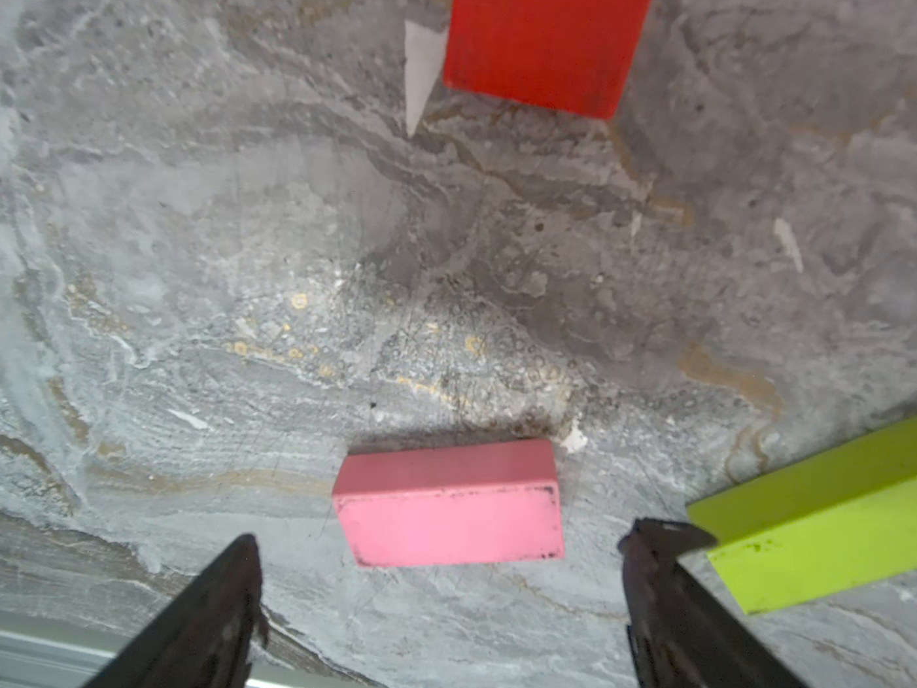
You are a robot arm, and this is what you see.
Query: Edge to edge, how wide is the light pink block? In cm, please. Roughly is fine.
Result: 3 centimetres.
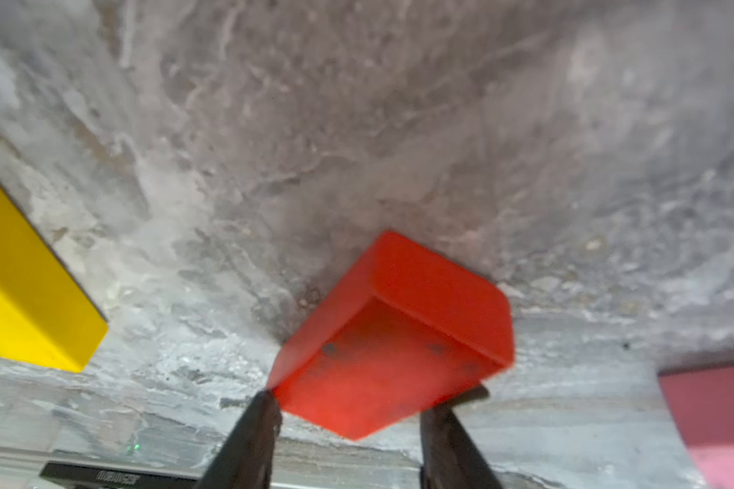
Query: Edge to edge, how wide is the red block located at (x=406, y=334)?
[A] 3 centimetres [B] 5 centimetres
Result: [A]
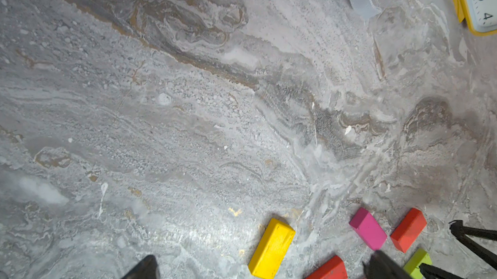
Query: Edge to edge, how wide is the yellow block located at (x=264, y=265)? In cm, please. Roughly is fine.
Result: 3 centimetres.
